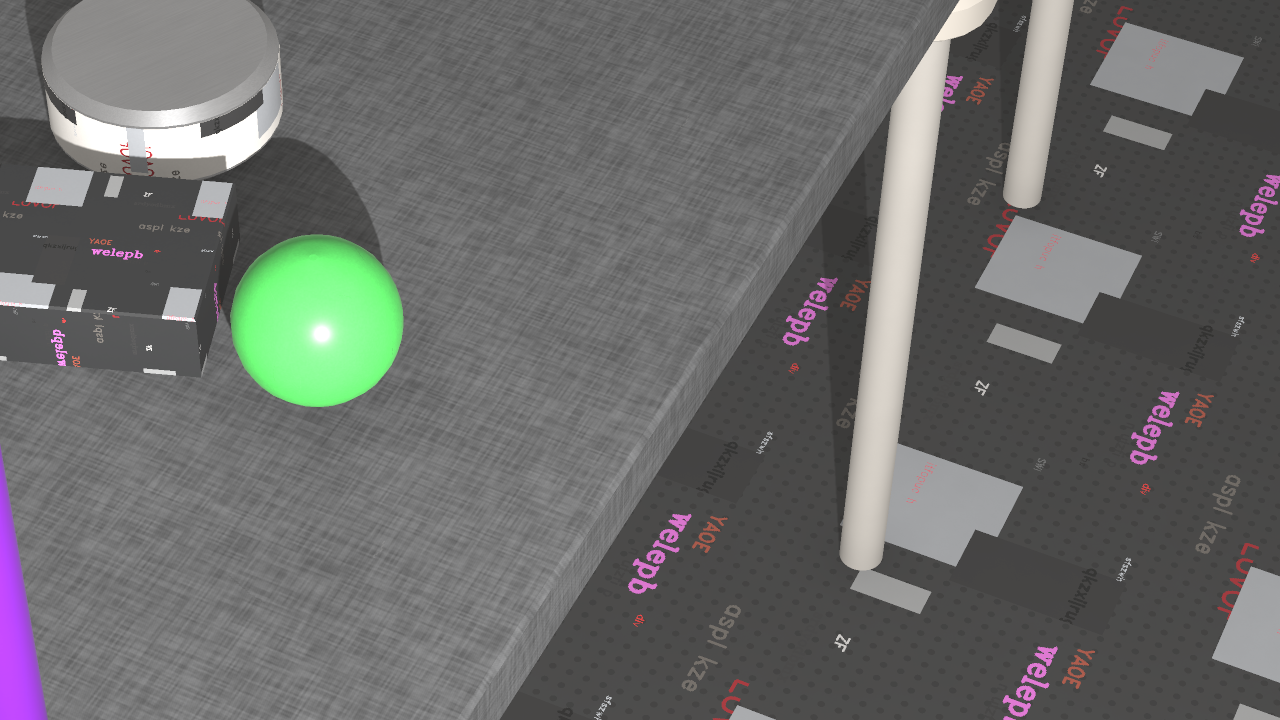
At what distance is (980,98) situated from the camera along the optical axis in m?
2.269

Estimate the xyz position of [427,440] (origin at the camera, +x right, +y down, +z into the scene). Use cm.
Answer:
(-7.0, 2.7, 98.7)

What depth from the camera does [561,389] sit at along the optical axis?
3.300ft

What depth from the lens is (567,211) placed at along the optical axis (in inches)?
42.12

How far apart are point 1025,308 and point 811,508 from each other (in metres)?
0.252

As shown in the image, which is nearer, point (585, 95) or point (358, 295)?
point (358, 295)

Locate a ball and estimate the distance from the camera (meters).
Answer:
(316, 320), 0.957 meters

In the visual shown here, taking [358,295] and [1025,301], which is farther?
[1025,301]

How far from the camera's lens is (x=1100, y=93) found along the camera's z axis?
2.277 metres

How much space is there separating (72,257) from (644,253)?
19.9 cm

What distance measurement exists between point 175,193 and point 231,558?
14.8cm

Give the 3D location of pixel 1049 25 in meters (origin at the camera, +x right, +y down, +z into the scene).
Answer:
(0.282, -0.231, 2.062)

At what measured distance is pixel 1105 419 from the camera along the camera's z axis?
6.658 ft

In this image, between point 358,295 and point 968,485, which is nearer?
point 358,295

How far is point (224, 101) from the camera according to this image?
1056mm

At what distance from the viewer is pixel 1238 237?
7.104 ft

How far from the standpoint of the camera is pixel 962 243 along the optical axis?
2.152m

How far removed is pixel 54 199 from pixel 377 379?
0.451ft
